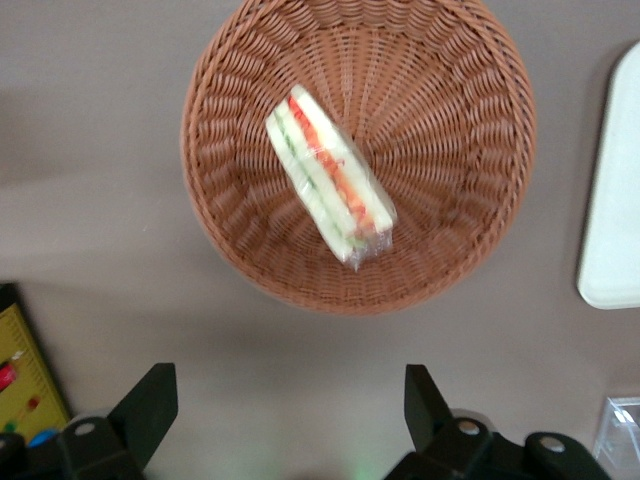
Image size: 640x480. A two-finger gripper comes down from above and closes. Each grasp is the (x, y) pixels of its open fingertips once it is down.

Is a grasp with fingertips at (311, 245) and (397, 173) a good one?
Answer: Yes

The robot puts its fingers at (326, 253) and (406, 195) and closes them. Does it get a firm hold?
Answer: Yes

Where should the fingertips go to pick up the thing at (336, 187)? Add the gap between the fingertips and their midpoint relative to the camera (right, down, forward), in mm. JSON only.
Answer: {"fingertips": [[297, 230], [391, 165]], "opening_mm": 86, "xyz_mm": [15, -35, 291]}

